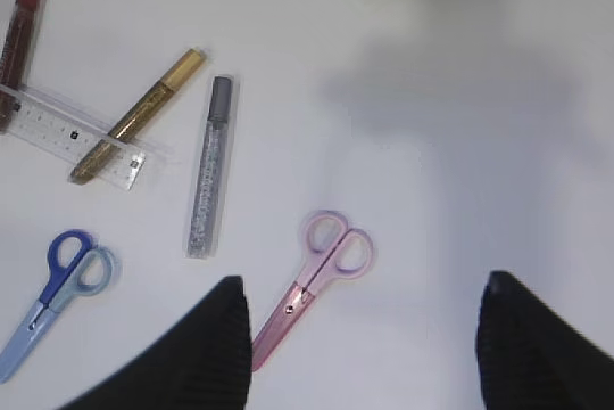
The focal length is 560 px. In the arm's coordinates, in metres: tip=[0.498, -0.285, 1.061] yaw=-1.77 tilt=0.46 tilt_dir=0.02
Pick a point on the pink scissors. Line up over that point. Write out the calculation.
Pink scissors: pixel (314, 287)
Spot straight below the gripper: (395, 216)
Error right in the image ≈ -0.055 m
Error up in the image ≈ -0.049 m
Image right, in the arm's axes = (cos(yaw), sin(yaw)) = (cos(-1.77), sin(-1.77)) = (-0.198, -0.980)
Image up, in the arm's axes = (-sin(yaw), cos(yaw)) = (0.980, -0.198)
Move = error right * image right + error up * image up = -0.055 * (-0.198, -0.980) + (-0.049) * (0.980, -0.198) = (-0.037, 0.064) m
New position = tip + move = (0.498, -0.285) + (-0.037, 0.064) = (0.461, -0.221) m
Distance to move = sqrt((-0.037)^2 + 0.064^2) = 0.074 m
Lined up before moving (within 0.02 m)? 0.074 >= 0.02, so no
